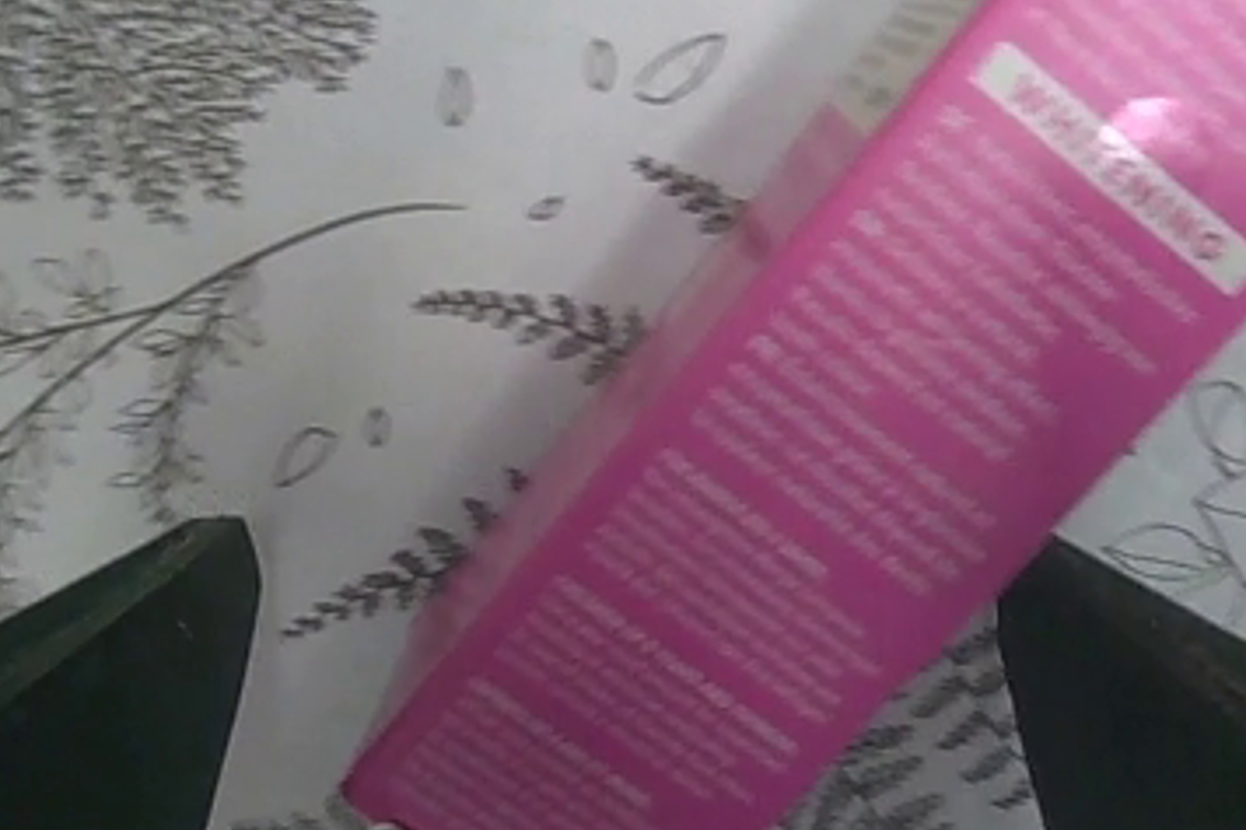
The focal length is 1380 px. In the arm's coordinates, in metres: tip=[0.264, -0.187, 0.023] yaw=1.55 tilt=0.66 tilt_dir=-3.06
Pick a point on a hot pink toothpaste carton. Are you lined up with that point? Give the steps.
Hot pink toothpaste carton: at (999, 253)
Spot straight below the gripper: (621, 556)
Error right in the picture ≈ 0.032 m
Error up in the picture ≈ 0.038 m
Picture right, in the arm's axes = (cos(yaw), sin(yaw)) = (cos(1.55), sin(1.55)) = (0.021, 1.000)
Picture up, in the arm's axes = (-sin(yaw), cos(yaw)) = (-1.000, 0.021)
Move = error right × picture right + error up × picture up = 0.032 × (0.021, 1.000) + 0.038 × (-1.000, 0.021) = (-0.037, 0.033) m
Target = tip + move = (0.264, -0.187) + (-0.037, 0.033) = (0.227, -0.154) m
Distance to move = √((-0.037)² + 0.033²) = 0.050 m
Lined up (within 0.02 m)? 0.050 ≥ 0.02, so no
